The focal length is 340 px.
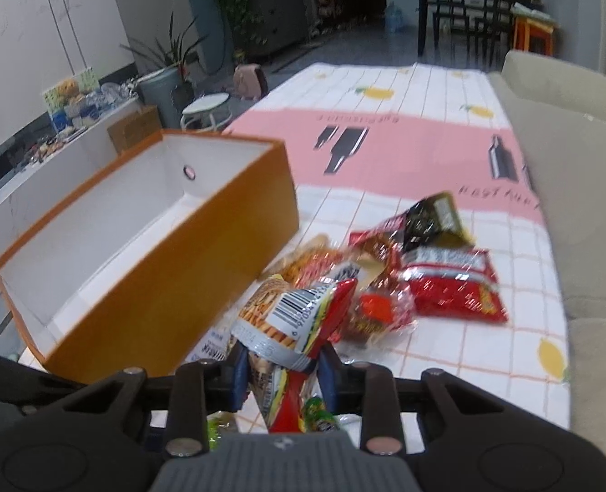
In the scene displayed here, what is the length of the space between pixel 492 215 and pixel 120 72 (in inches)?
87.71

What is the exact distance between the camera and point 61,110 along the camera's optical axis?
138.9 centimetres

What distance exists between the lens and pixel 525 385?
0.741ft

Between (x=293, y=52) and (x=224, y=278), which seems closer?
(x=224, y=278)

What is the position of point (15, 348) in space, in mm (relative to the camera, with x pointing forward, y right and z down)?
(823, -991, 335)

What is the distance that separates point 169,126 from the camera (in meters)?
1.715

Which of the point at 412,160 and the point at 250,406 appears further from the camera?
the point at 412,160

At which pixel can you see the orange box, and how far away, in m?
[181,298], 0.273 m

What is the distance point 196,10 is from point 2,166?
6.436 feet

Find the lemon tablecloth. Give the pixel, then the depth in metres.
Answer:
(518, 353), 0.249 metres

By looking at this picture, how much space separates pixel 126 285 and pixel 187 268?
5.9 centimetres

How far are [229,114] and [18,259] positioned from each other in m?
1.640

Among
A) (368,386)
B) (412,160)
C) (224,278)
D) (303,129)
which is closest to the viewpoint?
(368,386)

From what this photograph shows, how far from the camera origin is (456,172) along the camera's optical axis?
18.26 inches

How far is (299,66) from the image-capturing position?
273.7 centimetres

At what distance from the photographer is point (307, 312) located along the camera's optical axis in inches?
5.05

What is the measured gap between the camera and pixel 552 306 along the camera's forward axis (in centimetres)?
27.4

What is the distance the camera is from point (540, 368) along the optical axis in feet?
0.762

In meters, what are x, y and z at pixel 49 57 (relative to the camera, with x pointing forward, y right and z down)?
(1.241, -1.336, -1.055)
